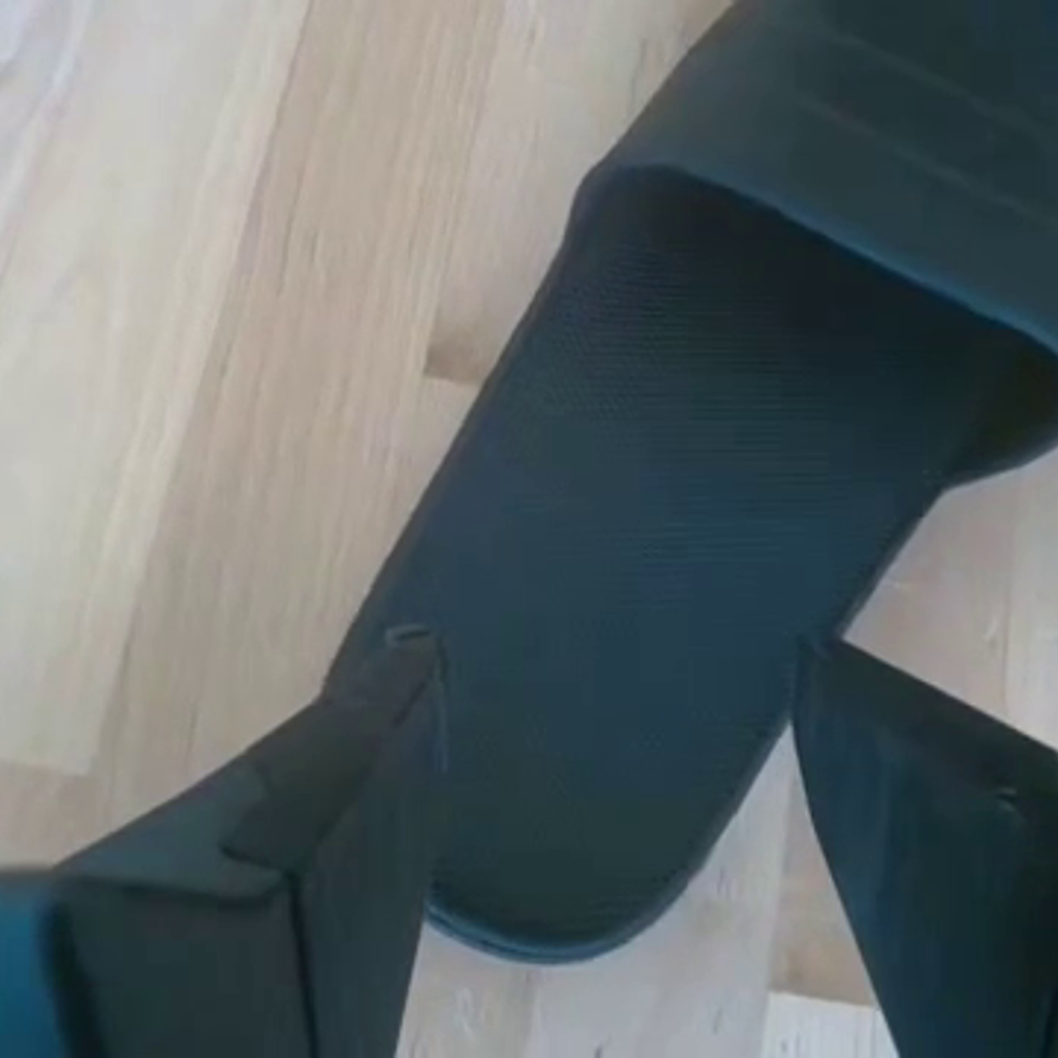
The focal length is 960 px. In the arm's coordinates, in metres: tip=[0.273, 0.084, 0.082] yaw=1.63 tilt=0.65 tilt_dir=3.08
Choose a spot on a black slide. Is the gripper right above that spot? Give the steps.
Black slide: pixel (812, 336)
Spot straight below the gripper: (561, 739)
Gap right in the picture ≈ 0.054 m
Gap up in the picture ≈ 0.084 m
Picture right, in the arm's axes = (cos(yaw), sin(yaw)) = (cos(1.63), sin(1.63)) = (-0.059, 0.998)
Picture up, in the arm's axes = (-sin(yaw), cos(yaw)) = (-0.998, -0.059)
Move = gap right × picture right + gap up × picture up = 0.054 × (-0.059, 0.998) + 0.084 × (-0.998, -0.059) = (-0.087, 0.049) m
New position = tip + move = (0.273, 0.084) + (-0.087, 0.049) = (0.186, 0.133) m
Length of the move = √((-0.087)² + 0.049²) = 0.100 m
Lined up (within 0.02 m)? 0.100 ≥ 0.02, so no
